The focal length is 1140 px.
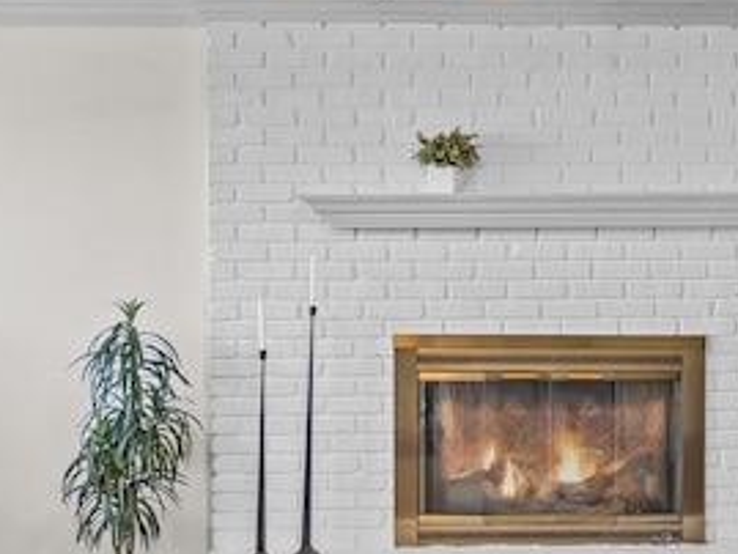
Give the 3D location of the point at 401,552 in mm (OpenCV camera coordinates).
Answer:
(121, 990, 4100)

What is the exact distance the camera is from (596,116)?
4187 millimetres

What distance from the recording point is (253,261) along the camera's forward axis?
420cm

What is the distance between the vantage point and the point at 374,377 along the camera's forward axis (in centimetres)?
420

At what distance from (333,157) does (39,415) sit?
145 centimetres

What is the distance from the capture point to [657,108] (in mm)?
4177

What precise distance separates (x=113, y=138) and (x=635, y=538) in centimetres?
244

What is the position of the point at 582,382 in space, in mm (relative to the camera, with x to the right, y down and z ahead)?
(806, 397, 4259)

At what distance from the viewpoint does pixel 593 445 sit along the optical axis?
4.27 metres

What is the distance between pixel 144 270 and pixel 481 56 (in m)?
1.48

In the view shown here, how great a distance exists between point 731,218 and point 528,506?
1.30 m

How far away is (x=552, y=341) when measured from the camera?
422 cm

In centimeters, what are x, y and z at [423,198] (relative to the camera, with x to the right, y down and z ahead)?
(20, -28, 406)

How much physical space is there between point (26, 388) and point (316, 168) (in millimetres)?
1351

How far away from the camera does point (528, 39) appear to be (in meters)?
4.18

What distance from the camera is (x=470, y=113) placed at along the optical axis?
419 cm

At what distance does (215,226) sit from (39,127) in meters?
0.75

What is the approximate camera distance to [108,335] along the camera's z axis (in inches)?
162
